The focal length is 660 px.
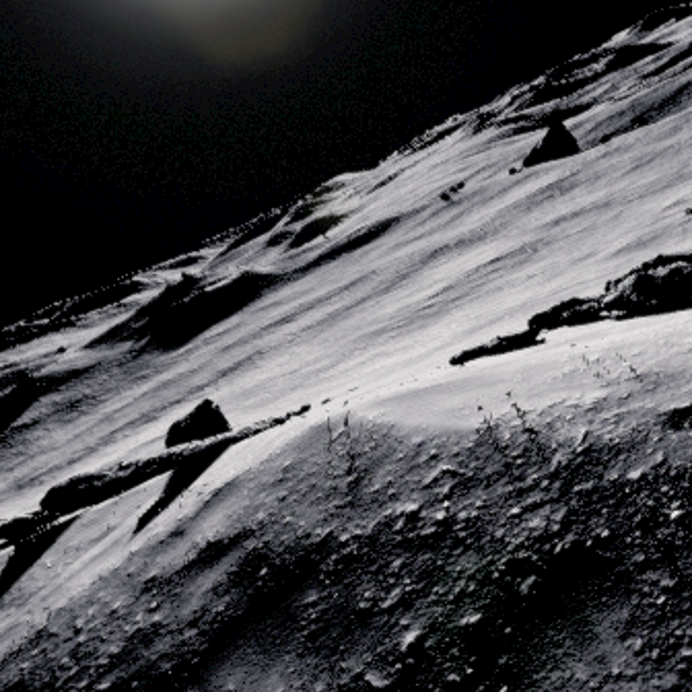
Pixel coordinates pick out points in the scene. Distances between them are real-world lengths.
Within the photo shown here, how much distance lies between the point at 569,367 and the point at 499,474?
5.02ft

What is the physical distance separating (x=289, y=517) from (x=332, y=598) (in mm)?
1224

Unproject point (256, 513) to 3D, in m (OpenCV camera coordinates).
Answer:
(-0.78, 1.45, 5.90)

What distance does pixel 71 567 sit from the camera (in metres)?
8.81

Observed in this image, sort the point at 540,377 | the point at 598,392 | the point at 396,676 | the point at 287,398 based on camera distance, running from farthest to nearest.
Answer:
the point at 287,398 → the point at 540,377 → the point at 598,392 → the point at 396,676

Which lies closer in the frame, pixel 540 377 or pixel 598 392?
pixel 598 392

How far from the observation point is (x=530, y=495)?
4034mm

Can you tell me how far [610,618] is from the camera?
121 inches

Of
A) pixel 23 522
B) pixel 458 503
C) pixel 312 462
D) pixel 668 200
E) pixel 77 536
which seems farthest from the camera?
pixel 668 200

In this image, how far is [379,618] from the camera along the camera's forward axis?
13.0ft

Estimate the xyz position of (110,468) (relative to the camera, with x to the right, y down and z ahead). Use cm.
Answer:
(-407, 210, 1175)

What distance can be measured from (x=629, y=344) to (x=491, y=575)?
2651 millimetres

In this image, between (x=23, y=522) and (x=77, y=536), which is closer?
(x=77, y=536)

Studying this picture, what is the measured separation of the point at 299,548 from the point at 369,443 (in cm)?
110

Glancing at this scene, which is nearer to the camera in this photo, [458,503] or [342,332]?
[458,503]

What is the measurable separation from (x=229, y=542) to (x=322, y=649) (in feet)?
6.31

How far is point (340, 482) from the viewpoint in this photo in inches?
216

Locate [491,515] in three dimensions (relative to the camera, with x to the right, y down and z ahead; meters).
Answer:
(0.89, 1.03, 4.09)

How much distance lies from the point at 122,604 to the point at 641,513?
4.57 metres

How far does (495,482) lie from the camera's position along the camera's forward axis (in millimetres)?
4318

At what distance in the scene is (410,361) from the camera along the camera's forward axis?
33903mm

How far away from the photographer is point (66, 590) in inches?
296

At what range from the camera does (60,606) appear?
22.7 feet
